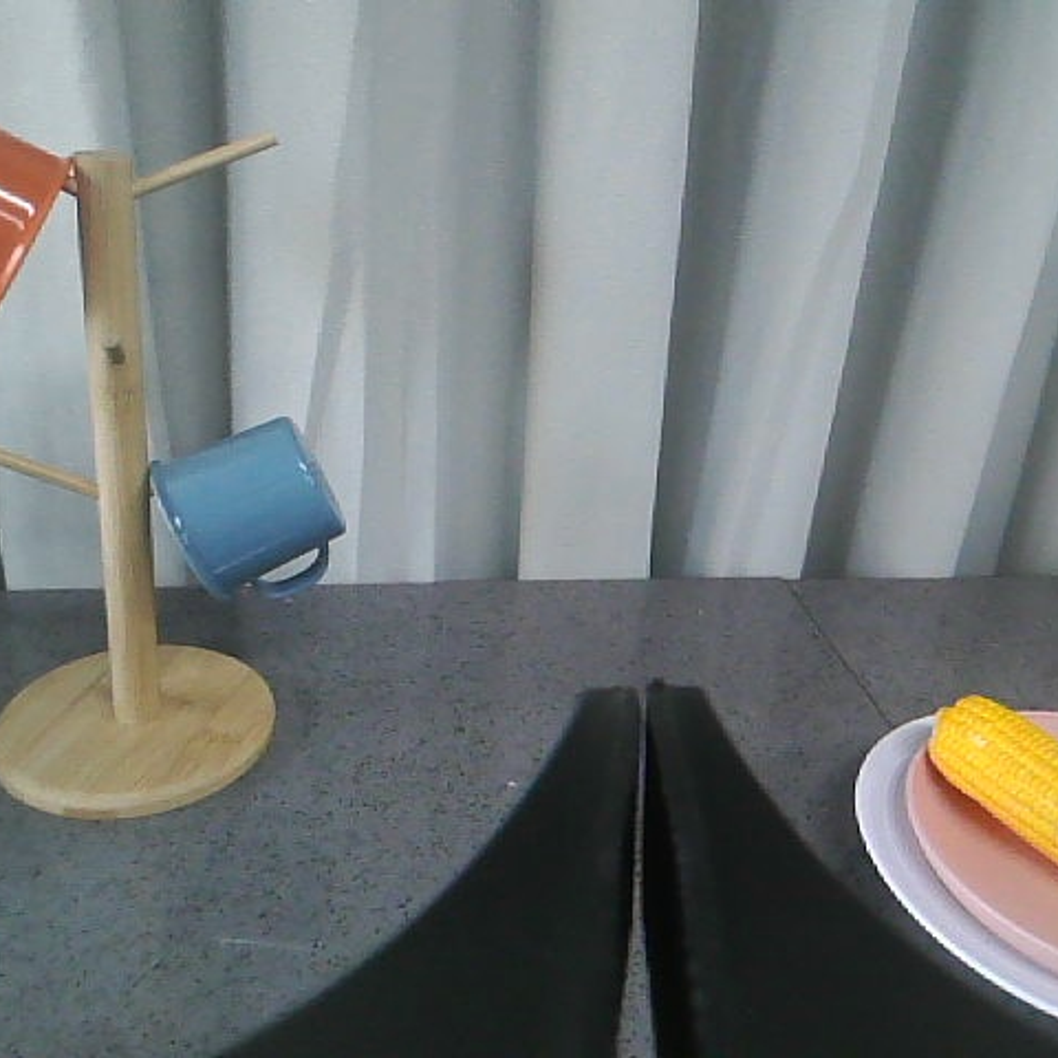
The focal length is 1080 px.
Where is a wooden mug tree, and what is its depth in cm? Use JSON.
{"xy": [139, 728], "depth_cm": 54.8}
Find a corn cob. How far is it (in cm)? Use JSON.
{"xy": [1039, 787], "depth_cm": 51.9}
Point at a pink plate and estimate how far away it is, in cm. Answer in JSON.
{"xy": [1006, 882], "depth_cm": 51.2}
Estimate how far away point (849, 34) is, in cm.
63.5
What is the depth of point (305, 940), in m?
0.460
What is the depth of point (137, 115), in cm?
57.6
